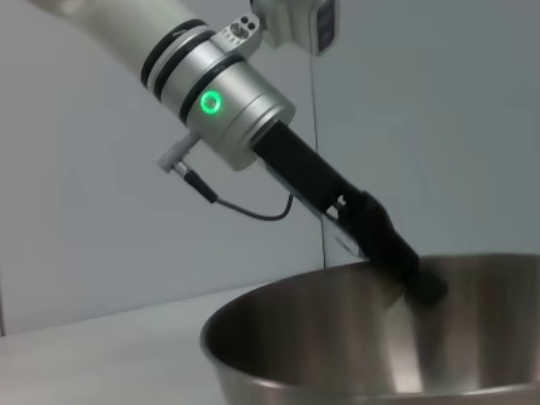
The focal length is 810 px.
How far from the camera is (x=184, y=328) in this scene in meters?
0.801

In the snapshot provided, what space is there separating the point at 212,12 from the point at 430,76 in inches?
10.64

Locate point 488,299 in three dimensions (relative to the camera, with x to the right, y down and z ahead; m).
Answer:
(0.128, 0.057, 0.472)

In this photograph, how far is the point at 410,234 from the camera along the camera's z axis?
2.961ft

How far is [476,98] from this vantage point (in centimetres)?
79.1

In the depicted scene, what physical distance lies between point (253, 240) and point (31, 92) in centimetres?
30.5

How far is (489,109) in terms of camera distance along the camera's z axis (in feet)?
2.551

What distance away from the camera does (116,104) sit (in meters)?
0.886

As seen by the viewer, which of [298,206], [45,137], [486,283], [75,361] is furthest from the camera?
[298,206]

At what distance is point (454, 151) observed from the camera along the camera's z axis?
825 millimetres

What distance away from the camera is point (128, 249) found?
2.957 ft

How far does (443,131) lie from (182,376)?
1.232ft

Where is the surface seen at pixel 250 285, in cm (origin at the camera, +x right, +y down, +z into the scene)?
(-2.3, 10.0, 98.4)

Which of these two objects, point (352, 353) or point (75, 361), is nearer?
point (352, 353)

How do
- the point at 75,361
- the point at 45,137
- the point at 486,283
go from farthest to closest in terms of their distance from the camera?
the point at 45,137
the point at 75,361
the point at 486,283

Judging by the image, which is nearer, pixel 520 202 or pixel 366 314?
pixel 366 314

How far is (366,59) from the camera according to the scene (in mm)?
927

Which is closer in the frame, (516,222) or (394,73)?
(516,222)

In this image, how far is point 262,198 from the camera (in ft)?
3.244

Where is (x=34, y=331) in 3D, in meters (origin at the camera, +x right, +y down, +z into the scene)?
(-0.237, 0.130, 0.854)

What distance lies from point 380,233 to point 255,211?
0.517m

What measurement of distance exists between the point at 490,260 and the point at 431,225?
1.314ft

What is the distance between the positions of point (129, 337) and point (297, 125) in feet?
1.178
